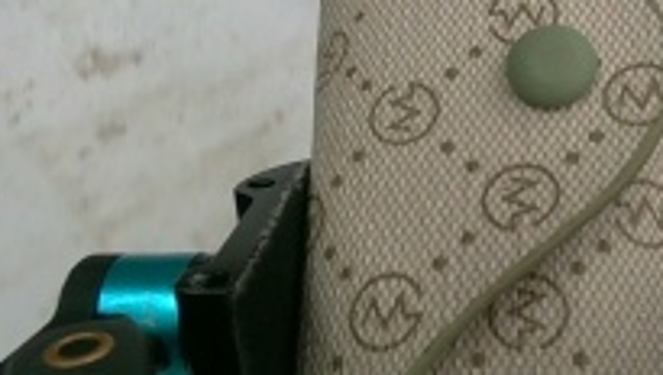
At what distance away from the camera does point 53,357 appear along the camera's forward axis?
0.075 m

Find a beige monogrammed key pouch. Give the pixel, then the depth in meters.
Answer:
(528, 166), 0.090 meters

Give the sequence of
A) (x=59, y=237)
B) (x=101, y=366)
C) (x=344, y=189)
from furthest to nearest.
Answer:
(x=59, y=237)
(x=344, y=189)
(x=101, y=366)

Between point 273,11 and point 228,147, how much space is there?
0.199 feet

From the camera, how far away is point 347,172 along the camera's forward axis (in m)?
0.098

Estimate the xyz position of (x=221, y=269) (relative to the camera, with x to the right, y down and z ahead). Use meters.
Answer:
(-0.012, 0.010, 0.083)

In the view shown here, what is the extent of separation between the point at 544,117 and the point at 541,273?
0.83 inches

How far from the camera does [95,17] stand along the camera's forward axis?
26.4 centimetres

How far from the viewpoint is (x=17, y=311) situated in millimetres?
197

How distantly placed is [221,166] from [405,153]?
0.428 ft

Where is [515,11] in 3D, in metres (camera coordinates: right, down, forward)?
(0.026, -0.025, 0.098)

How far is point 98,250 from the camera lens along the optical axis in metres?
0.206

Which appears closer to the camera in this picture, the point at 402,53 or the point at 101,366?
the point at 101,366

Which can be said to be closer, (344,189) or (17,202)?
(344,189)

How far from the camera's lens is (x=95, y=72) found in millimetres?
247

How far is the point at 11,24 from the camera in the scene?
0.870 feet

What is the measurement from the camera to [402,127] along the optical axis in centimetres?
9.7

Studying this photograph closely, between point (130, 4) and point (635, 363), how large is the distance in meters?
0.229
